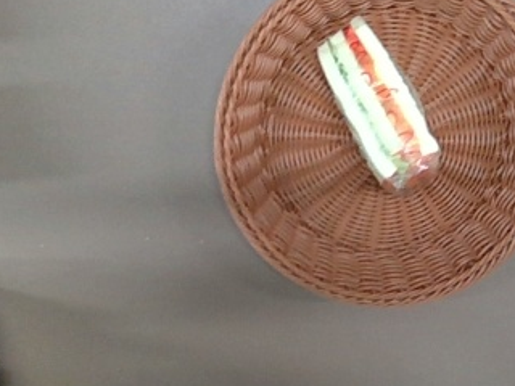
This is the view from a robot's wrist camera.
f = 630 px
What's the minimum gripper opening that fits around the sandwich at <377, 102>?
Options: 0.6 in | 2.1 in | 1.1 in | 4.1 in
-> 2.1 in
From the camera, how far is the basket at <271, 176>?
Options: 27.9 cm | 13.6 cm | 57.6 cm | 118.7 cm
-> 57.6 cm
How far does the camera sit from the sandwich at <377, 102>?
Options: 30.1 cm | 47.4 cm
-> 47.4 cm
